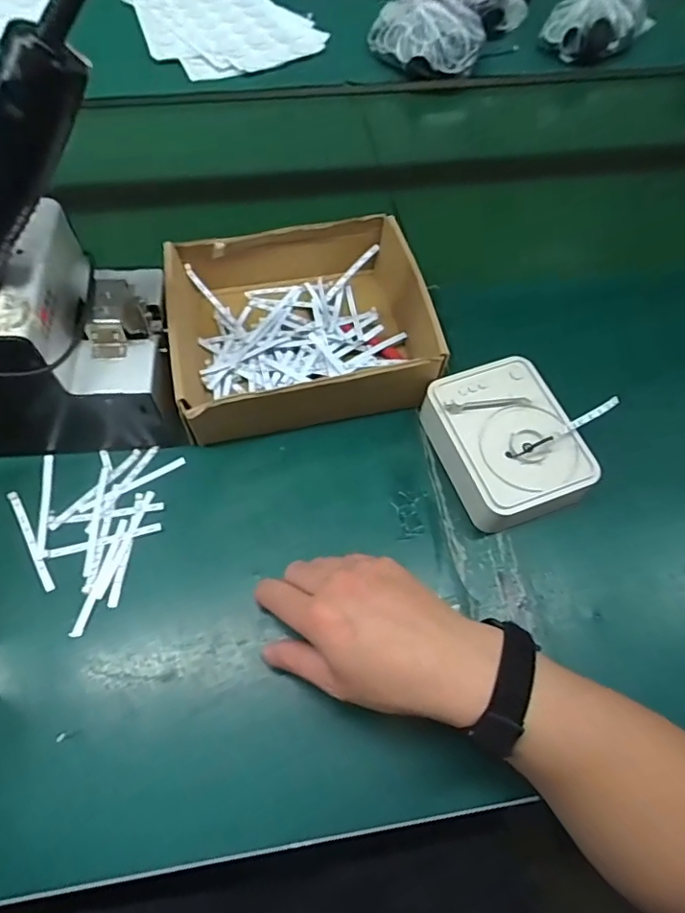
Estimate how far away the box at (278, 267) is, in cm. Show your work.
Endpoints: (169, 351), (438, 316)
Real span ≈ 24.0 cm
Span in the image = √((438 − 169)² + (351 − 316)²) = 271 px
Focal length ≈ 530 px
Distance from the camera = focal length × real span ÷ span in the image = 530 × 24.0 ÷ 271 = 46.9 cm
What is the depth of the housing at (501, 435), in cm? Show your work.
Endpoints: (469, 369), (544, 513)
Real span ≈ 13.3 cm
Span in the image = √((544 − 469)² + (513 − 369)²) = 162 px
Distance from the camera = focal length × real span ÷ span in the image = 530 × 13.3 ÷ 162 = 43.5 cm
